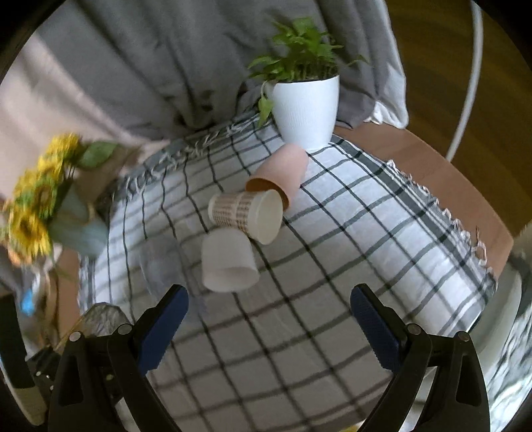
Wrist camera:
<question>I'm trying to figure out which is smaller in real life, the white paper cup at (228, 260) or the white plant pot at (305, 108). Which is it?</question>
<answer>white paper cup</answer>
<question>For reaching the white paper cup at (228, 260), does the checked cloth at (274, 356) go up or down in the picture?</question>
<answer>up</answer>
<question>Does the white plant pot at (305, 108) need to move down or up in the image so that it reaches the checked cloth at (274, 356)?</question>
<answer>down</answer>
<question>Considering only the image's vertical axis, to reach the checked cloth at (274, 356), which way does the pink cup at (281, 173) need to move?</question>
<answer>down</answer>
